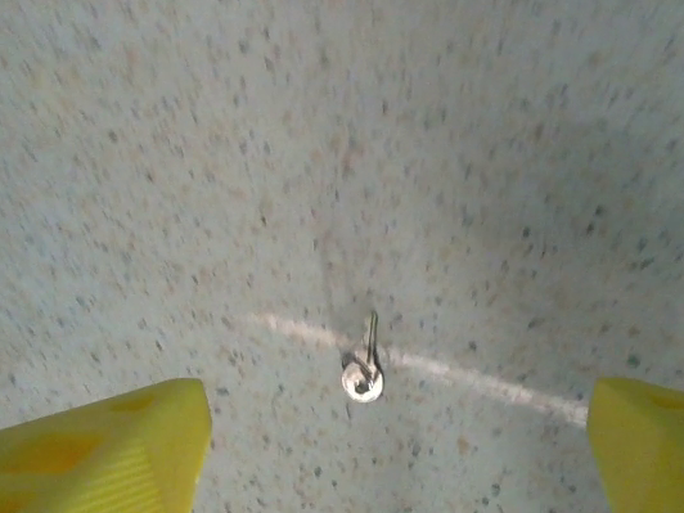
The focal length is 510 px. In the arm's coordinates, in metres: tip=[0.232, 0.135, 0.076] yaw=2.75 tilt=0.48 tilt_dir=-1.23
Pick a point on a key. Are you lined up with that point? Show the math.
Key: at (364, 365)
Where the gripper would land: (470, 303)
Offset right in the image ≈ -0.036 m
Offset up in the image ≈ -0.026 m
Image right, in the arm's axes = (cos(yaw), sin(yaw)) = (cos(2.75), sin(2.75)) = (-0.924, 0.382)
Image up, in the arm's axes = (-sin(yaw), cos(yaw)) = (-0.382, -0.924)
Move = offset right × image right + offset up × image up = -0.036 × (-0.924, 0.382) + (-0.026) × (-0.382, -0.924) = (0.043, 0.010) m
Goal = tip + move = (0.232, 0.135) + (0.043, 0.010) = (0.275, 0.145) m
Length of the move = √(0.043² + 0.010²) = 0.044 m
Lined up (within 0.02 m)? 0.044 ≥ 0.02, so no
